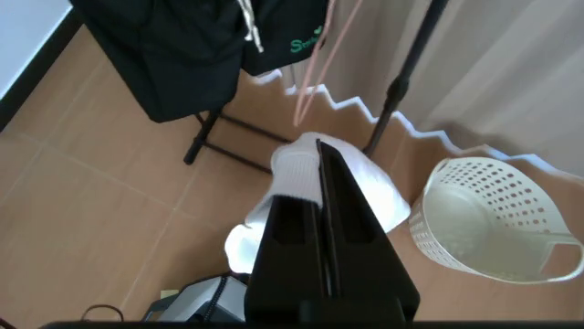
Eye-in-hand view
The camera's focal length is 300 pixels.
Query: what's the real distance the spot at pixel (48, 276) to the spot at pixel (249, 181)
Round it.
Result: ~1.0m
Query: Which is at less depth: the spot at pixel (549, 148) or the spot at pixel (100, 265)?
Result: the spot at pixel (549, 148)
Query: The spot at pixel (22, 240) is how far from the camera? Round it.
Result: ~1.4m
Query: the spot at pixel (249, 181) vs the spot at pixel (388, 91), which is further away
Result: the spot at pixel (249, 181)
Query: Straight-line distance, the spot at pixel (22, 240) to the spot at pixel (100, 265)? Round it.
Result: ~0.4m
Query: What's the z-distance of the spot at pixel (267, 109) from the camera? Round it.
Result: ~1.5m
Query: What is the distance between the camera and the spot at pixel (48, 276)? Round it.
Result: ~1.3m
